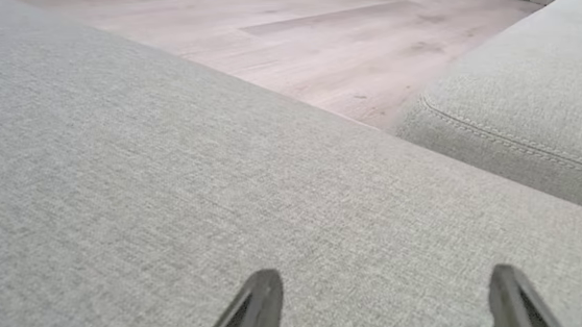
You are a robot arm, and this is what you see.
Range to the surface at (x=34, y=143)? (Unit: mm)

approx. 205 mm

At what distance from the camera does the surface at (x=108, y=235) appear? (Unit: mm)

approx. 156 mm

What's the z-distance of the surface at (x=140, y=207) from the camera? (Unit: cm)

approx. 17.1 cm

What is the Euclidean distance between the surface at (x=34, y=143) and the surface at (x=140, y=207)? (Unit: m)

approx. 0.059 m

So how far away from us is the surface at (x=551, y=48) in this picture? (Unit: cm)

approx. 54.4 cm

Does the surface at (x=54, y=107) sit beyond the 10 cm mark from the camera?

yep

